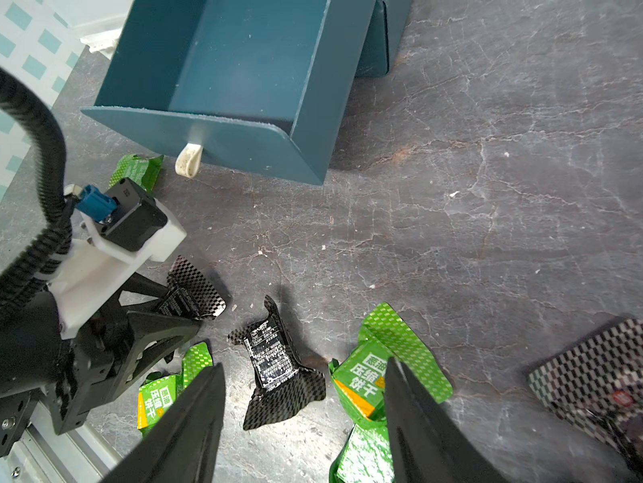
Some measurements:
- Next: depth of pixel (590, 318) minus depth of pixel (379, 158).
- approximately -7.0 centimeters
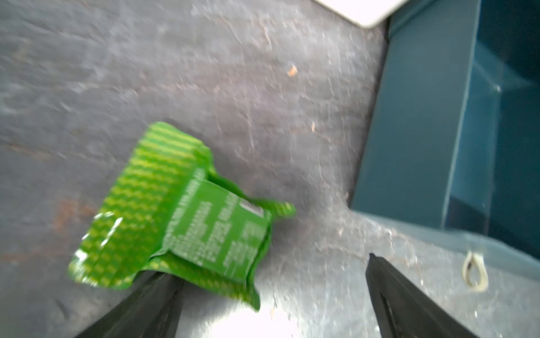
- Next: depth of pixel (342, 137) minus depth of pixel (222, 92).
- approximately 3.1 centimeters
